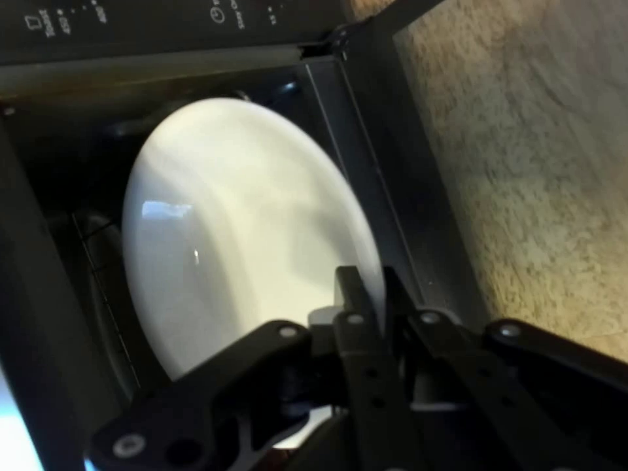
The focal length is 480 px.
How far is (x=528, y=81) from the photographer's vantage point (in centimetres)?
21.6

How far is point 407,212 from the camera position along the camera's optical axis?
243mm

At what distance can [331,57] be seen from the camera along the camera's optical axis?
23.7 centimetres

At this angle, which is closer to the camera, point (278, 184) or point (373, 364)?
point (373, 364)

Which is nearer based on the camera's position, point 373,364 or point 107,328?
point 373,364

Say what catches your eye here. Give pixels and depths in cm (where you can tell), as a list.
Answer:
- wire rack [101, 281]
- bowl [244, 216]: 19.6 cm

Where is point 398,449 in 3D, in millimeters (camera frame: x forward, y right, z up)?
(75, 13, -33)

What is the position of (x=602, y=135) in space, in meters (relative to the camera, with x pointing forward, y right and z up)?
(0.205, 0.117, 0.041)

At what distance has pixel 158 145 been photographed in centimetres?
18.6

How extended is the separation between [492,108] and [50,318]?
20.2 centimetres

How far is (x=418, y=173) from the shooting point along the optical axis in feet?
0.760

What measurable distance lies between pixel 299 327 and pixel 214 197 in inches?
3.66

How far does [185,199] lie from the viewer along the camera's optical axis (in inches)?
7.96

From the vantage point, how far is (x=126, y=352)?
33.9cm

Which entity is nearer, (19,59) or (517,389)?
(517,389)

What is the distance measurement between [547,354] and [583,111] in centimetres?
13.5

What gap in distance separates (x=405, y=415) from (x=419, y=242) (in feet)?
0.544

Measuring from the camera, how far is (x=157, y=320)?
21.5 cm
